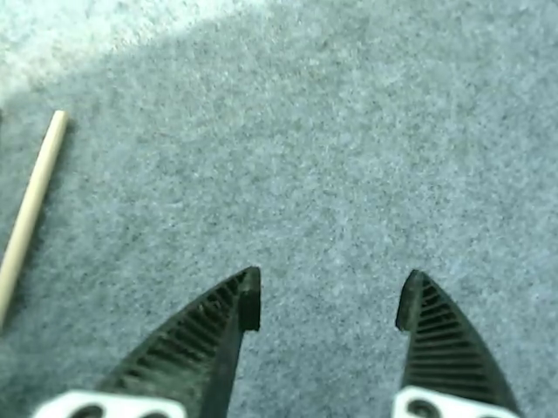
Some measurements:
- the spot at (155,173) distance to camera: 0.155 m
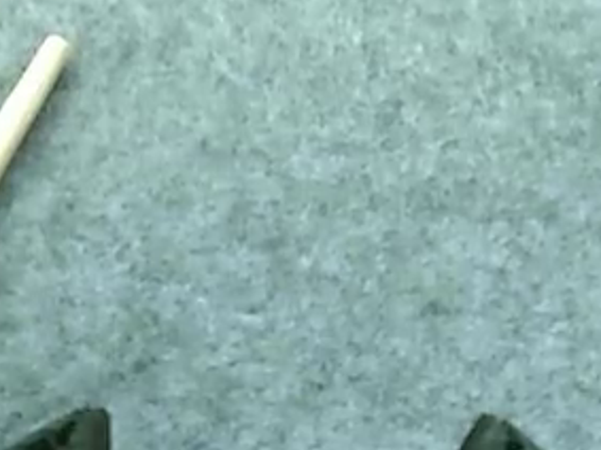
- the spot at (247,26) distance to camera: 0.175 m
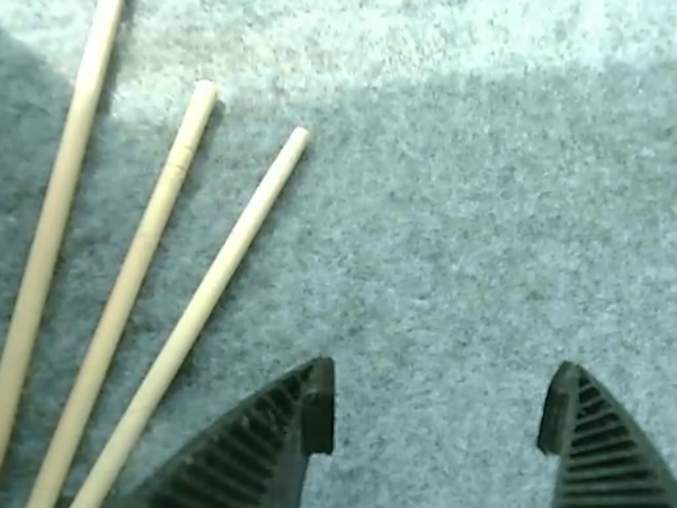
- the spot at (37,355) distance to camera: 0.145 m
